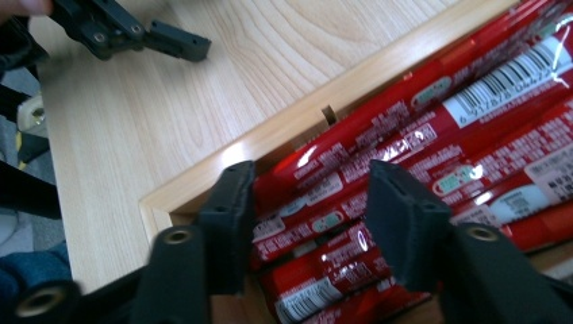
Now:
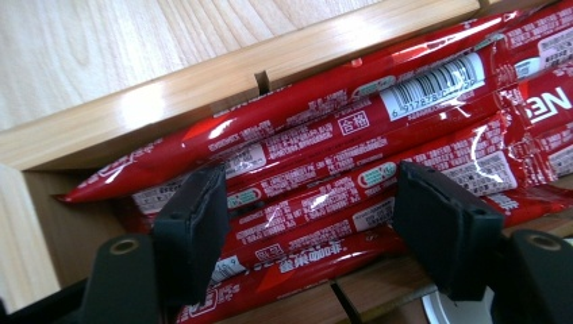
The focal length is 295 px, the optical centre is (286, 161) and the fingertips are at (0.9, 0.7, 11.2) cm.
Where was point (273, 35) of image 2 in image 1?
[329, 79]
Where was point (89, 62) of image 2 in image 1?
[203, 143]
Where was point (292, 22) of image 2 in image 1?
[343, 65]
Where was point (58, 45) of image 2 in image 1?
[183, 136]
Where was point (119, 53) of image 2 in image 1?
[223, 131]
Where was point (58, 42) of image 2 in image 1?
[183, 134]
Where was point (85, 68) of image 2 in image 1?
[201, 147]
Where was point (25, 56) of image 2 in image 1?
[164, 149]
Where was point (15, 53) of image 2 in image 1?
[159, 148]
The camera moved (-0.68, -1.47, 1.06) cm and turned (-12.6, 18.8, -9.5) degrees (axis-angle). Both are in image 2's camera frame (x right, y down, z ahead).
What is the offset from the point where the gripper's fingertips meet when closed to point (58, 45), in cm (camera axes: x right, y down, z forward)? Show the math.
Same point in image 1: (183, 136)
Lens distortion: small
Corrected for the turn = (183, 136) rotated by (12.6, -18.8, 9.5) degrees = (58, 25)
Disparity in y = 25 − 45 = -20 px
Pixels from centre = 25 − 161 = -136 px
Depth = (focal length × move down − pixels from centre × move ahead) ÷ disparity = (295 × (-1.47) − (-136) × 1.06) ÷ (-20) = (-433.65 − (-144.16)) ÷ (-20) = -289.49 ÷ (-20) = 14.5 cm
Right of the camera = (x − centre x) × depth ÷ focal length = (58 − 286) × 14.5 ÷ 295 = -11.2 cm
Down from the camera = (y − centre y) × depth ÷ focal length = (45 − 161) × 14.5 ÷ 295 = -5.7 cm
From the fingertips = (right, down, depth) − fingertips = (-11.2, -5.7, 14.5) − (0.9, 0.7, 11.2) = (-12.1, -6.4, 3.3) cm
If I closed now, would that point be between the fingertips? no
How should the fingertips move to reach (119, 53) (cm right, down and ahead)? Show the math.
Same point in image 1: (223, 131)
Lens distortion: small, but the parallax is too slight for a reliable depth
Depth by eye ≈ 15.5 cm
Right of the camera = (x − centre x) × depth ÷ focal length = (119 − 286) × 15.5 ÷ 295 = -8.8 cm
Down from the camera = (y − centre y) × depth ÷ focal length = (53 − 161) × 15.5 ÷ 295 = -5.7 cm
From the fingertips = (right, down, depth) − fingertips = (-8.8, -5.7, 15.5) − (0.9, 0.7, 11.2) = (-9.7, -6.4, 4.3) cm
If I closed now, would that point be between the fingertips? no
